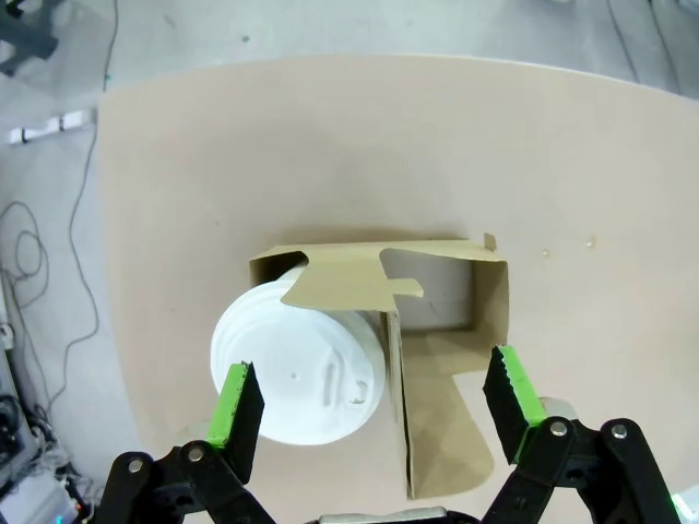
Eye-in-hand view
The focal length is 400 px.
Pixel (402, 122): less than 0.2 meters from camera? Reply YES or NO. NO
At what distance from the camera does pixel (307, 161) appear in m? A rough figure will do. 0.34
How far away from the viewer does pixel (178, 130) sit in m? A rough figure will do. 0.34
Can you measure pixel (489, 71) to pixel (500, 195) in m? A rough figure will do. 0.12
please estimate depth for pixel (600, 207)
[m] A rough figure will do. 0.35
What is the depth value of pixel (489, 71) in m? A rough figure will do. 0.33
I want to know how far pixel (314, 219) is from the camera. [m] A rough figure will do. 0.35
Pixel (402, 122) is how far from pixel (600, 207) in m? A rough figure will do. 0.22
